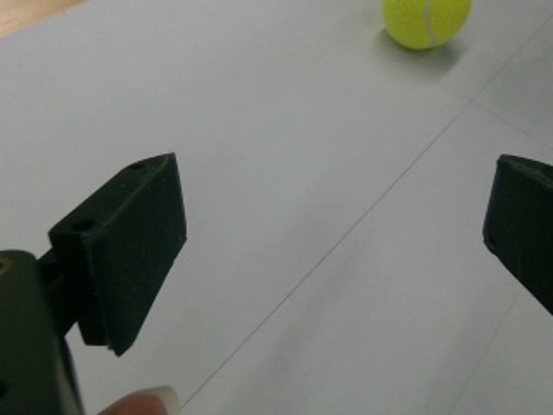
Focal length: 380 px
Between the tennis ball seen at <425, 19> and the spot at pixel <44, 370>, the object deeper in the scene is the tennis ball seen at <425, 19>.
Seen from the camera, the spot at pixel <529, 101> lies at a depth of 270 mm.
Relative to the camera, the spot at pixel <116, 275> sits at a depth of 74 mm.
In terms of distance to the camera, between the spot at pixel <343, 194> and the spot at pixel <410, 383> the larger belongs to the spot at pixel <343, 194>.
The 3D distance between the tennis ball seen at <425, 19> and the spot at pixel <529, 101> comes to 103 mm.
